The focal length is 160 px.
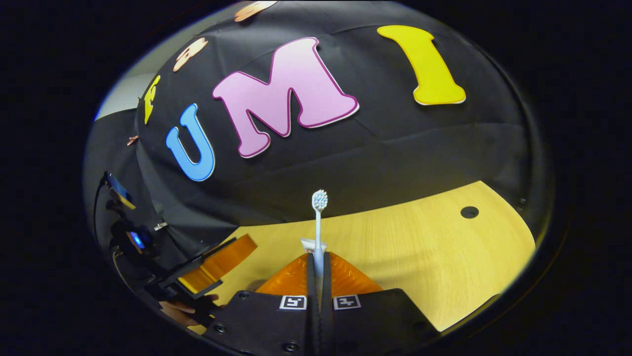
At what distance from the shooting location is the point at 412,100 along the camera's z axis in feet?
0.947

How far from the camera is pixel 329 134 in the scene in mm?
382

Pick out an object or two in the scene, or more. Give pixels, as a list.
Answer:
- white toothbrush (319,217)

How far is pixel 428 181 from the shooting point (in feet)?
1.298

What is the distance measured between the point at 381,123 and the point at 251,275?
0.606m

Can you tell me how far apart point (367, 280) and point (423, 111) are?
421mm

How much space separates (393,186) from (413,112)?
24.6 cm

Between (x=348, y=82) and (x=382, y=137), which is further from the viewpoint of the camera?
(x=382, y=137)

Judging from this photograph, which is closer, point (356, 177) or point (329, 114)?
point (329, 114)

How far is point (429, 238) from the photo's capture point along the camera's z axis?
0.281 m

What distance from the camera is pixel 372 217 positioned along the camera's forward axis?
0.473 meters

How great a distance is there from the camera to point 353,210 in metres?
0.524

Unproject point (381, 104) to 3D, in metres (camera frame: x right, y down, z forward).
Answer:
(0.156, -0.212, 0.315)

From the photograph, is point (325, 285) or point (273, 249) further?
point (273, 249)

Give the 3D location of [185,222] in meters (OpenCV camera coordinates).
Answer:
(-0.807, 0.278, 0.712)

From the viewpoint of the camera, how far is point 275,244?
0.529m

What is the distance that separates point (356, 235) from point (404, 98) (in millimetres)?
433

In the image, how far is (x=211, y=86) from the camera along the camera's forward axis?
342mm
